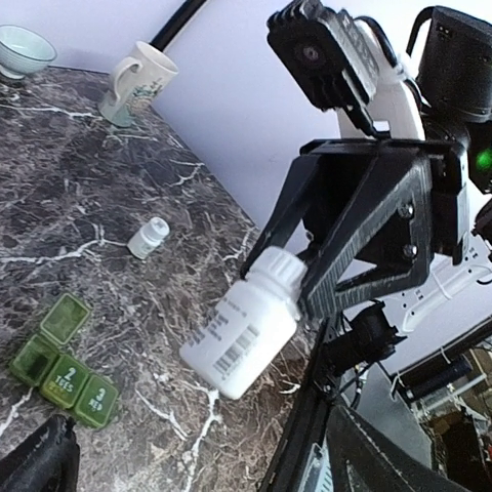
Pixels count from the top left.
does the white bottle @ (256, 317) sit within 5 cm of the gripper's straight-ahead line? Answer in JSON. Answer: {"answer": true}
So in this frame, is the green container @ (67, 378) off to the left or the right of the gripper? Answer in JSON. Answer: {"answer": "left"}
Camera-relative depth: does the white bottle move closer or farther to get to the green plastic compartment box @ (69, 313)? Answer in JSON. Answer: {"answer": "farther"}
Which sideways move, left or right, gets the gripper away from the green plastic compartment box @ (69, 313)? Answer in JSON. Answer: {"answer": "right"}
Advancing 5 cm: do the gripper fingertips pass the green container @ (67, 378)? Answer in JSON. Answer: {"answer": false}
